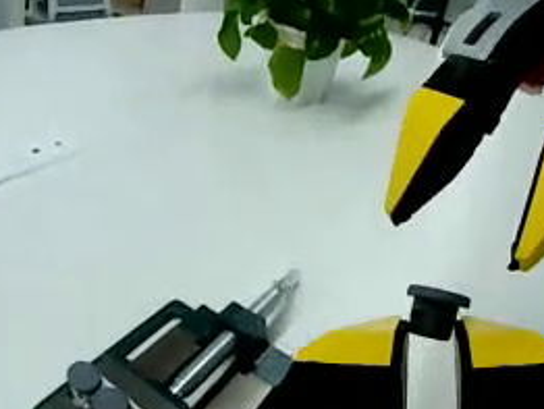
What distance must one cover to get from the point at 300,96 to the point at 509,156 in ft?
1.356

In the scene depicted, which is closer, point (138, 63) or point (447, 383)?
point (447, 383)

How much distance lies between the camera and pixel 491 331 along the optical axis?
96 mm

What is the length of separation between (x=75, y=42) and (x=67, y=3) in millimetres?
2254

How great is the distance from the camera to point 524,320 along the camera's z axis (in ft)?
1.173

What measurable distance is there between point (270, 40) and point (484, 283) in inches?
20.25

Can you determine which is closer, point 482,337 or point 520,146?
point 482,337

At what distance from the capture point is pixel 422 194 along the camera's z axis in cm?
14.7

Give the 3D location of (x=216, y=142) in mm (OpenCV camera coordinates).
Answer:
(-77, -82, 598)

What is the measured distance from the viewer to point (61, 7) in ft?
8.518

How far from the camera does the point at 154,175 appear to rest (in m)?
0.499

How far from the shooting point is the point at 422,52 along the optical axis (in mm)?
1508

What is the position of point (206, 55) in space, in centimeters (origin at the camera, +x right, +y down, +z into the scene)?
(-16.5, -33.1, 97.2)

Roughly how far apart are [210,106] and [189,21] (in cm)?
68.7

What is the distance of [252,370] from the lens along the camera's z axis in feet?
0.886

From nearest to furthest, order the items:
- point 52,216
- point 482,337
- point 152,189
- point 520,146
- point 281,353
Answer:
1. point 482,337
2. point 281,353
3. point 52,216
4. point 152,189
5. point 520,146

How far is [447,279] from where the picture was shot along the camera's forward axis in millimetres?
408

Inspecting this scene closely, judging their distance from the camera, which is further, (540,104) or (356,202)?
(540,104)

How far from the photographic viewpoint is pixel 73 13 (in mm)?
2661

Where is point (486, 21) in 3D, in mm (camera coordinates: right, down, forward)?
(87, -76, 155)

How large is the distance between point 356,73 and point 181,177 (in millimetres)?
707

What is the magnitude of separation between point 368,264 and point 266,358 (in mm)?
175

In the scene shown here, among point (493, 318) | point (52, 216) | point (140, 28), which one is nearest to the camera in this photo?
point (493, 318)
